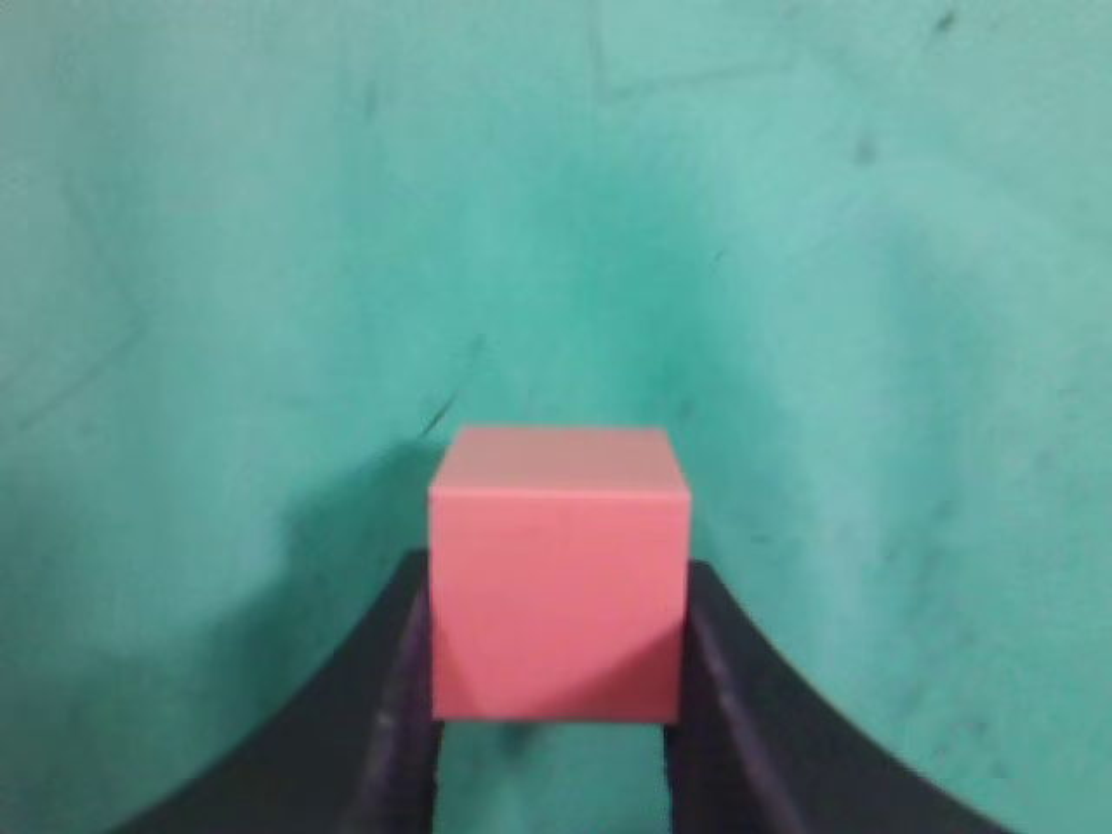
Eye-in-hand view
### need width of the cube block
(in centimeters) Number only.
3.2

